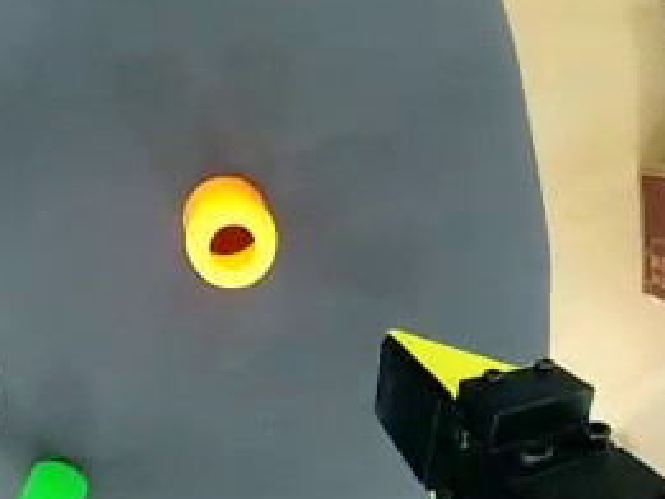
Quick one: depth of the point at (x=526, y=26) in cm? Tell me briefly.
In this image, the depth of the point at (x=526, y=26) is roughly 96.1 cm.
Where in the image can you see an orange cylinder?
(x=228, y=232)
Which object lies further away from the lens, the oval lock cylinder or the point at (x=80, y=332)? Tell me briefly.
I can't tell, because I don't see any oval lock cylinder.
